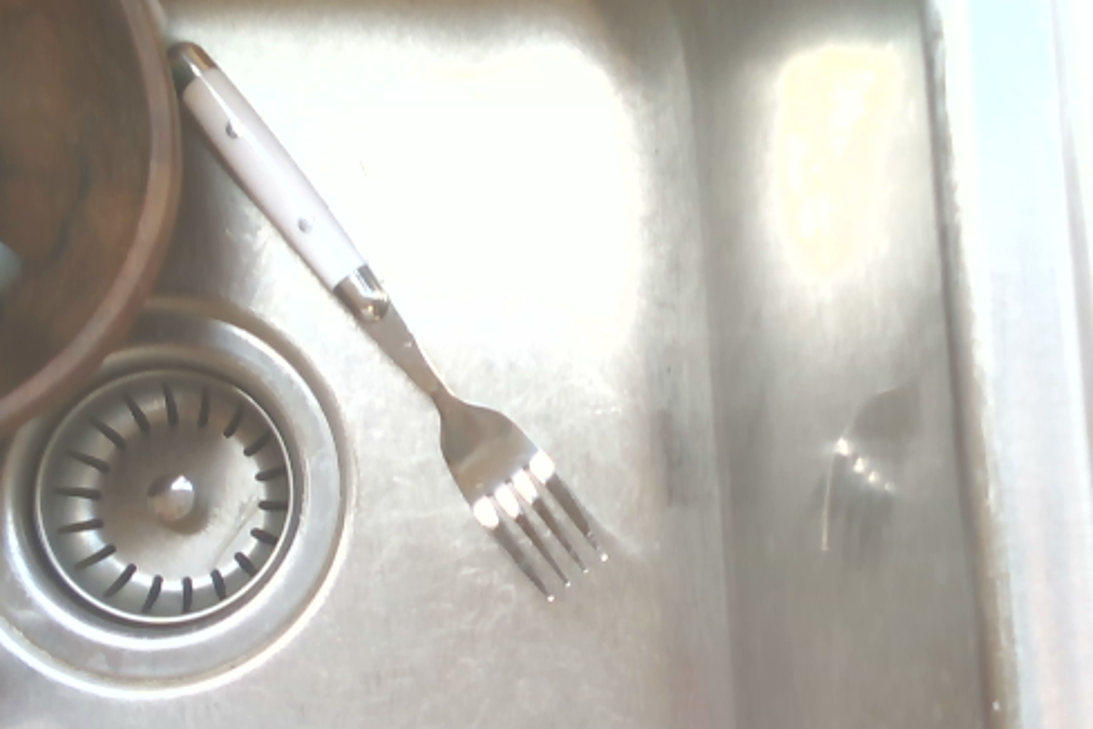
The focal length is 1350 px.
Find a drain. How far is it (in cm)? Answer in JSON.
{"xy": [168, 506], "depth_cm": 41.4}
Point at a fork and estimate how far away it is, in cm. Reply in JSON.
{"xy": [510, 484], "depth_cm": 40.6}
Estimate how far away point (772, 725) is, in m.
0.369
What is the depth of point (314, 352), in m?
0.410
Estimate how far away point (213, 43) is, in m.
0.413
